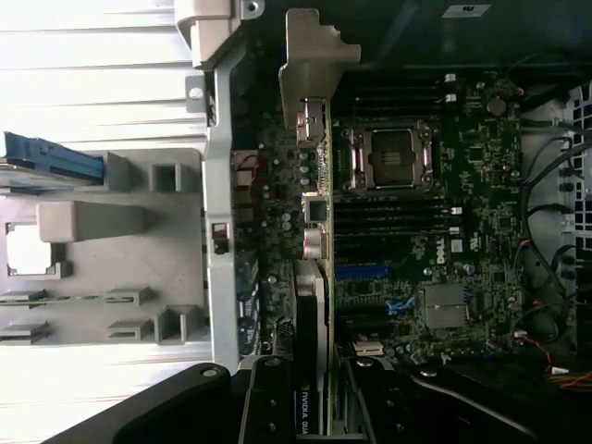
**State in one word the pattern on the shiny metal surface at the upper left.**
Ridged

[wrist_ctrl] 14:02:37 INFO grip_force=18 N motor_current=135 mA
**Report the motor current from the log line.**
135 mA

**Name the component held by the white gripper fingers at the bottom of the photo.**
The gripper fingers are black, not white; they hold a graphics card.

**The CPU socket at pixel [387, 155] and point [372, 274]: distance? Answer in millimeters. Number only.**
124

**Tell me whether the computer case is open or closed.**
The computer case is open, with its motherboard exposed.

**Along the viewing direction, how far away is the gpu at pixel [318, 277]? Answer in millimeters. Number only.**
141

